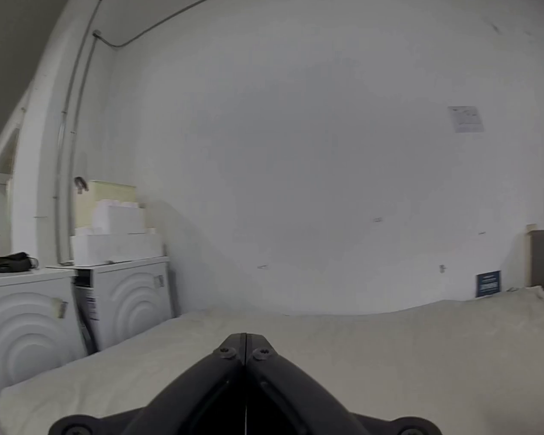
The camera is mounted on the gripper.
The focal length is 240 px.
Query: Please give distance of the spot at pixel (347,259) from the spot at pixel (175,268). Use meters. Format: JSON
Result: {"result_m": 1.10}
Query: So how far away from us is the spot at pixel (359,61) in this picture in meters? Format: JSON
Result: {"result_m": 1.23}
Query: how much deeper in the frame is the spot at pixel (175,268) than the spot at pixel (392,237)
Use meters. Format: JSON
Result: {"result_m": 0.37}
Query: Checking: how far is the spot at pixel (375,47) from my camera right now in meters? Format: JSON
Result: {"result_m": 1.21}
